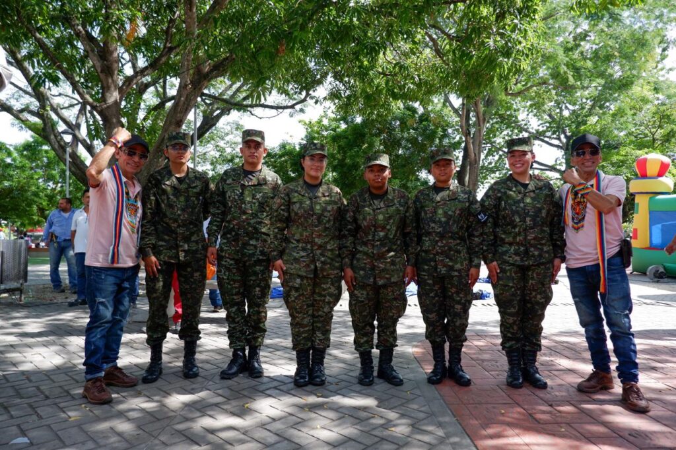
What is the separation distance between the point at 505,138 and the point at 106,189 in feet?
78.9

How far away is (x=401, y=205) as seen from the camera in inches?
172

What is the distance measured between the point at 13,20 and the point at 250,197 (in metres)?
5.17

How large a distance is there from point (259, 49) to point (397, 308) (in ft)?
13.0

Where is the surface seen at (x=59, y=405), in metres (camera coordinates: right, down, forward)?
(-2.09, 1.35, 3.70)

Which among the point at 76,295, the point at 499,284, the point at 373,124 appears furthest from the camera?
the point at 373,124

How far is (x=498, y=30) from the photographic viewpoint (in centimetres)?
677

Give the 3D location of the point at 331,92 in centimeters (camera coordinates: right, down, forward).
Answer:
(-15, -289, 1078)

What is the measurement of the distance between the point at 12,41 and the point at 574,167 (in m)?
7.89

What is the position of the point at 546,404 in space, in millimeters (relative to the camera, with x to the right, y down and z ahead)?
(1617, 1392, 3832)

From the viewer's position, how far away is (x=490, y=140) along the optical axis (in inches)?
985

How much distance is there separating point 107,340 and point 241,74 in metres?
4.26

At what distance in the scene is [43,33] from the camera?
7648 millimetres

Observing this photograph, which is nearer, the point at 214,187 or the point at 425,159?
the point at 214,187

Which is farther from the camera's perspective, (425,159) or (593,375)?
(425,159)

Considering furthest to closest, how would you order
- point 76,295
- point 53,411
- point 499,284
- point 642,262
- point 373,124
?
1. point 373,124
2. point 642,262
3. point 76,295
4. point 499,284
5. point 53,411

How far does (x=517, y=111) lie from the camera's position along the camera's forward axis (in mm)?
23297

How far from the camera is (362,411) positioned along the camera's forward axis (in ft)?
12.0

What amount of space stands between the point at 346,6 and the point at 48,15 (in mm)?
4357

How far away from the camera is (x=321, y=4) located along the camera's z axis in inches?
242

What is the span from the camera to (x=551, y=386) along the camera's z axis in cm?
425

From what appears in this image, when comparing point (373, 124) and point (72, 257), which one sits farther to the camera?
point (373, 124)

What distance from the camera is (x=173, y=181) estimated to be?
4.35 meters
